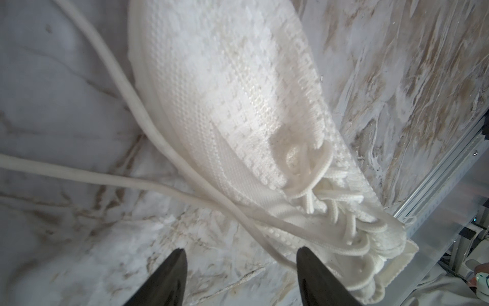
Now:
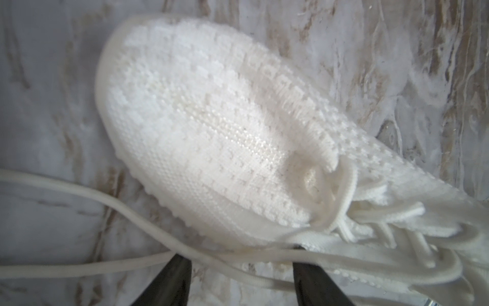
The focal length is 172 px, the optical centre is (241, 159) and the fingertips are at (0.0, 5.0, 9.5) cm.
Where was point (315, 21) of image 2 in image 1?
[359, 15]
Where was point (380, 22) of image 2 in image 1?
[395, 38]
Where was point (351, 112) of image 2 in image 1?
[355, 103]
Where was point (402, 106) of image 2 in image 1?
[384, 112]
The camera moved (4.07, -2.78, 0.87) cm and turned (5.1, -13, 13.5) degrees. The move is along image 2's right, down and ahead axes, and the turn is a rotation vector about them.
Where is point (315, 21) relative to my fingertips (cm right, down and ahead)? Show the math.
Same point in image 1: (359, 15)
Lens distortion: small
Corrected for the turn = (359, 15) rotated by (-5.1, 13, -13.5) degrees = (371, -12)
Disparity in x = 371 - 315 = 56 px
Pixels from centre = 371 - 241 = 130 px
Depth = (focal length × move right - pixels from centre × move ahead) / disparity = (172 × 4.07 - 130 × 0.87) / 56 = (700.04 - 113.1) / 56 = 586.94 / 56 = 10.5 cm
Right of the camera ≈ 4.6 cm
Down from the camera ≈ -7.9 cm
From the fingertips = (right, down, depth) - fingertips = (4.6, -7.9, 10.5) - (0.0, 5.0, 9.5) = (4.6, -12.9, 1.0) cm
Would the fingertips close on that exact spot? no
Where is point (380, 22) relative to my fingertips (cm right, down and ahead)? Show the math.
Same point in image 1: (395, 38)
Lens distortion: small
Corrected for the turn = (395, 38) rotated by (-5.1, 13, -13.5) degrees = (426, -8)
Disparity in x = 426 - 380 = 46 px
Pixels from centre = 426 - 241 = 185 px
Depth = (focal length × move right - pixels from centre × move ahead) / disparity = (172 × 4.07 - 185 × 0.87) / 46 = (700.04 - 160.95) / 46 = 539.09 / 46 = 11.7 cm
Right of the camera ≈ 9.5 cm
Down from the camera ≈ -8.8 cm
From the fingertips = (right, down, depth) - fingertips = (9.5, -8.8, 11.7) - (0.0, 5.0, 9.5) = (9.5, -13.8, 2.2) cm
Would the fingertips close on that exact spot? no
